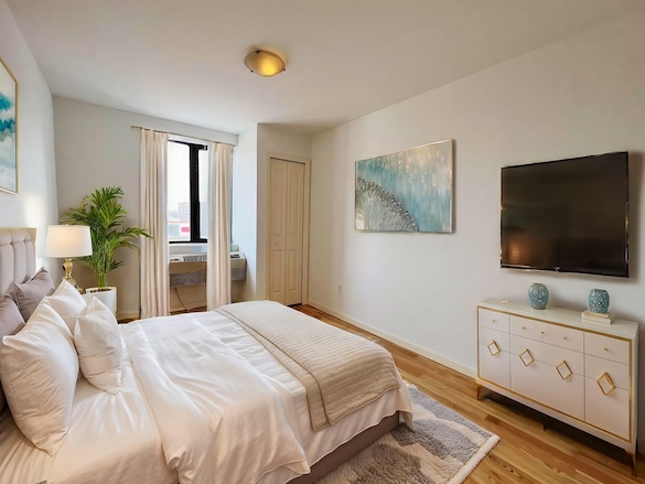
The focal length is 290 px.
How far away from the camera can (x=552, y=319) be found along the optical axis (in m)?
1.84

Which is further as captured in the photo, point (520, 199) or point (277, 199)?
point (277, 199)

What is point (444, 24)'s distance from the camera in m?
1.96

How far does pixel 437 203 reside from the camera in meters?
2.80

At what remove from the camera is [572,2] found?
1.75 metres

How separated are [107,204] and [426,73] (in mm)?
3562

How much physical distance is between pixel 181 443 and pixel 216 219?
11.5 feet

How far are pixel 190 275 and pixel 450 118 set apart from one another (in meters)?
3.76

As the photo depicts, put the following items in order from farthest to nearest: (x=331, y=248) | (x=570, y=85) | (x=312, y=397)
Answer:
(x=331, y=248) > (x=570, y=85) > (x=312, y=397)

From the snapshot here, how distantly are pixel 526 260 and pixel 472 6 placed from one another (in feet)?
5.70

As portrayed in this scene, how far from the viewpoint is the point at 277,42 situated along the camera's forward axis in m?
2.18

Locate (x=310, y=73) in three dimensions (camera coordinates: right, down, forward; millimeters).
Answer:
(-108, -1486, 2603)

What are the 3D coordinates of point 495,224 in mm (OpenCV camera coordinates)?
(1433, -143, 2427)

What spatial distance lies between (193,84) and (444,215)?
2.71 m

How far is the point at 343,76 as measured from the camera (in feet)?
8.69

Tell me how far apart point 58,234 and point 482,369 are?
3.58 meters

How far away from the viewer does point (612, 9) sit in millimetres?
1800

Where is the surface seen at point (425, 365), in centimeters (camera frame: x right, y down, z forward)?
(97, 118, 276)

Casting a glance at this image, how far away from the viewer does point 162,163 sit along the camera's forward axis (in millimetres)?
3800

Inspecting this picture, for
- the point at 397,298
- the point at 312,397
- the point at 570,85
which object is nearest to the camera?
the point at 312,397

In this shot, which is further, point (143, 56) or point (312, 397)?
point (143, 56)

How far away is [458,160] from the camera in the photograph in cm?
267

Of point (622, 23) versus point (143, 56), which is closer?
point (622, 23)
